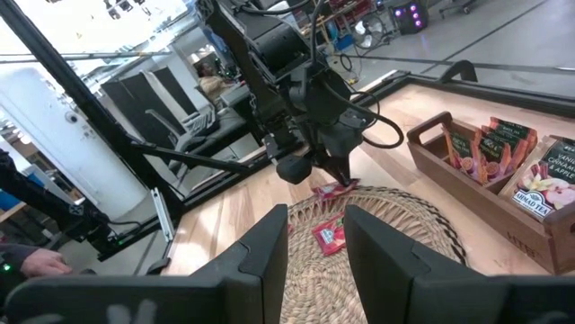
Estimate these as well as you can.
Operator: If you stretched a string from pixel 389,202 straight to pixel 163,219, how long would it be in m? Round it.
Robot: 0.6 meters
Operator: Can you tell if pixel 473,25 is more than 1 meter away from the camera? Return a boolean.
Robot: true
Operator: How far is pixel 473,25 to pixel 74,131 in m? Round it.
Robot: 4.9 meters
